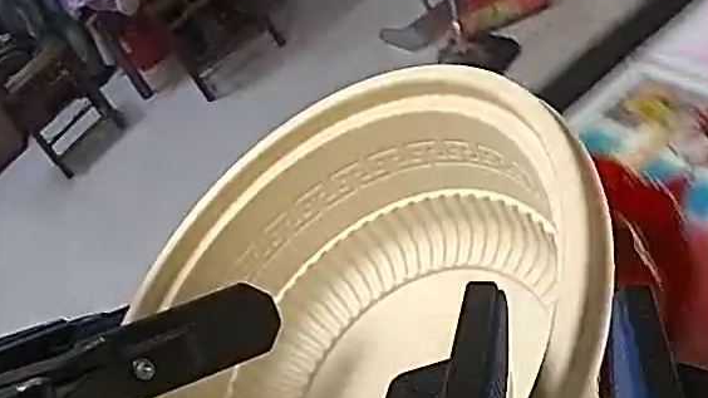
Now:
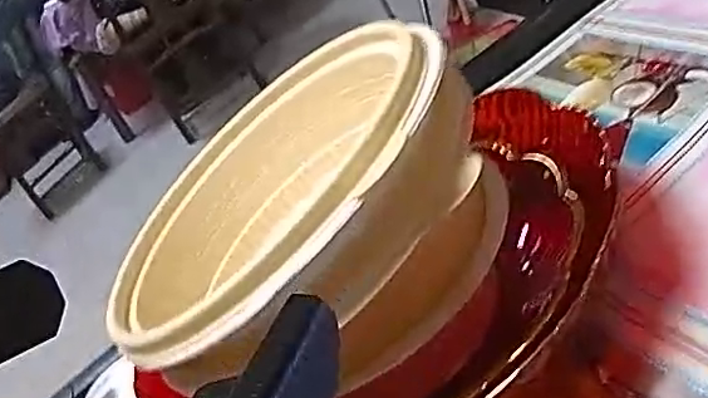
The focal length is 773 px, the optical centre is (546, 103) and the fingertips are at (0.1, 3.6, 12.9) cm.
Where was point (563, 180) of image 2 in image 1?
[640, 240]
